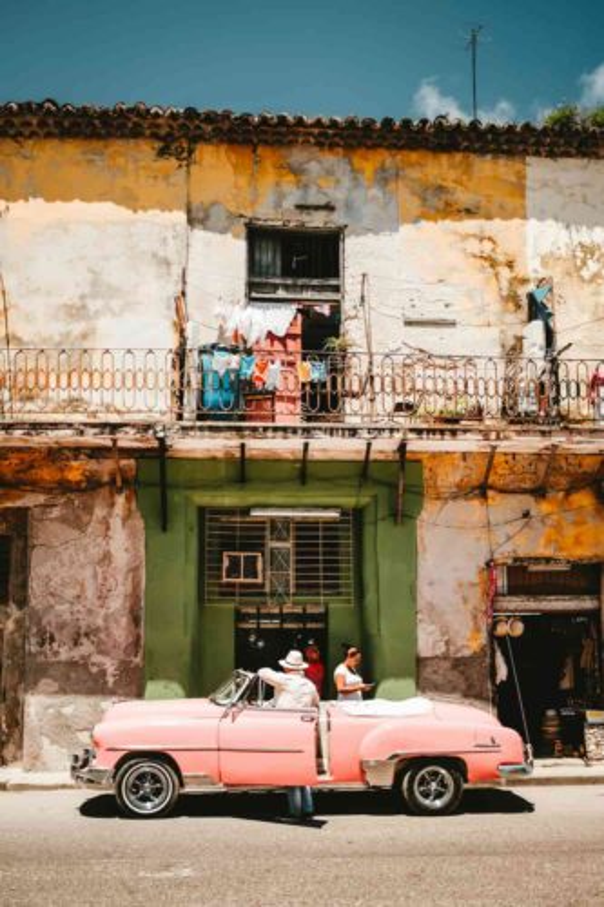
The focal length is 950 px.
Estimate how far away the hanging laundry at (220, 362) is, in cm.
1236.7
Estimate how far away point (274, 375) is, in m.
12.320
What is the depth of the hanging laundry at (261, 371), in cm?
1235.2
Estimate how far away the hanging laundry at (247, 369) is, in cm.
1236.7
